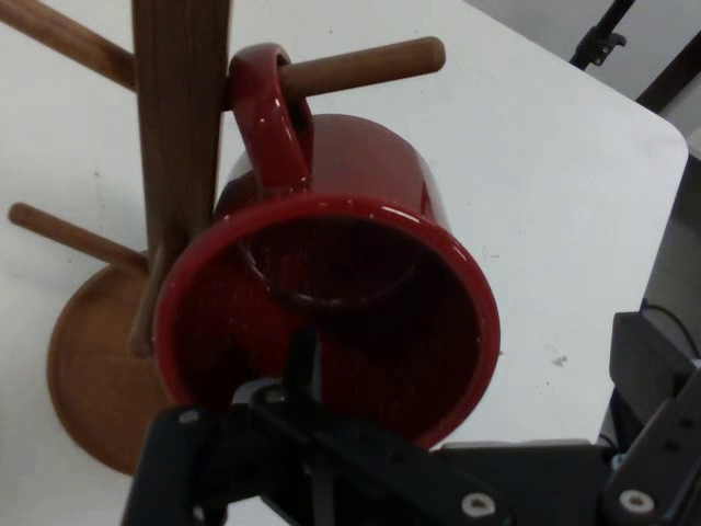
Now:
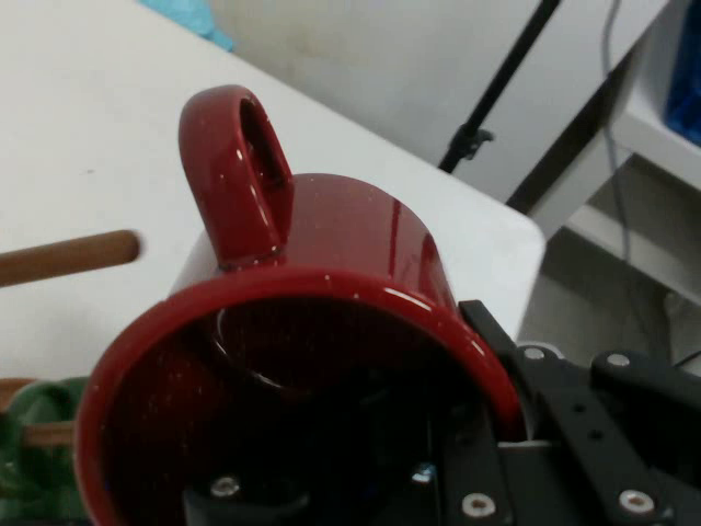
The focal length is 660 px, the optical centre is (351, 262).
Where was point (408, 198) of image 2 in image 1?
[546, 97]
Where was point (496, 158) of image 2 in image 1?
[613, 71]
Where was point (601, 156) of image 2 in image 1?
out of view
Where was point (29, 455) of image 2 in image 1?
hidden
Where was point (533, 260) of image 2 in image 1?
[677, 166]
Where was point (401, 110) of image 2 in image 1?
[513, 17]
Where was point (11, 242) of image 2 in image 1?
hidden
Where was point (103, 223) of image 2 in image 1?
hidden
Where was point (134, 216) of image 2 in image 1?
hidden
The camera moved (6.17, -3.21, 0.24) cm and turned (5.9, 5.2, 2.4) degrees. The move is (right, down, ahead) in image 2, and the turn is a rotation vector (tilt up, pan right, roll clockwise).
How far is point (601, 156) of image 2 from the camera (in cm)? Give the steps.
Same point in image 1: out of view, so can't triangulate
Depth: about 102.6 cm
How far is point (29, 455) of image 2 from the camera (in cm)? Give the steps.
Same point in image 1: hidden, so can't triangulate
Depth: about 29.0 cm
